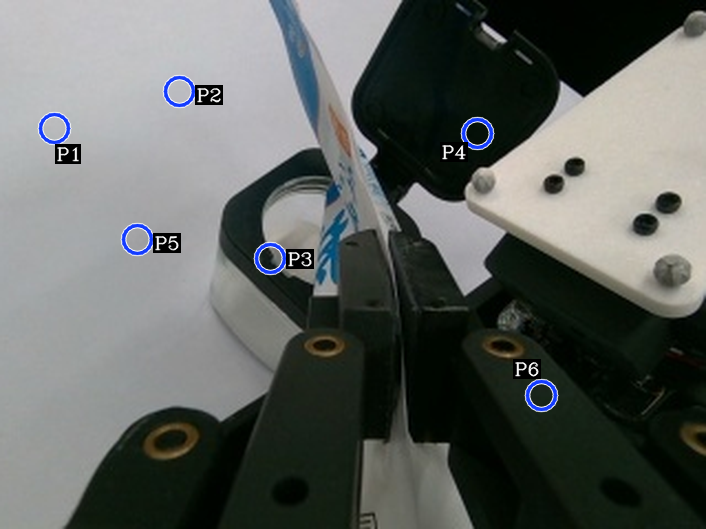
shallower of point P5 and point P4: point P4
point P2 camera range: 323 mm
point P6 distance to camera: 63 mm
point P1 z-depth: 276 mm
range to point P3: 187 mm
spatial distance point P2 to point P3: 200 mm
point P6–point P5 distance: 245 mm
